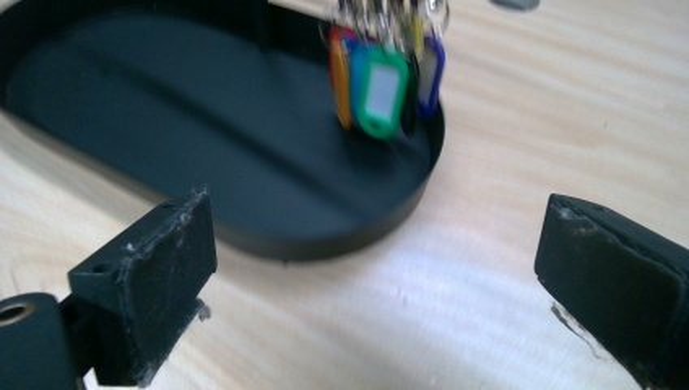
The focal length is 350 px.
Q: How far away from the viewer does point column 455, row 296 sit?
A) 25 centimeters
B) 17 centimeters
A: B
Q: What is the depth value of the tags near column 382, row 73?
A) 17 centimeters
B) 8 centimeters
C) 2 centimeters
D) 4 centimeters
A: A
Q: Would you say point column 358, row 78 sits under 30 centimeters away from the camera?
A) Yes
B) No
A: A
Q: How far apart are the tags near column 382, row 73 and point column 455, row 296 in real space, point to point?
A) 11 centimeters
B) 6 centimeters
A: A
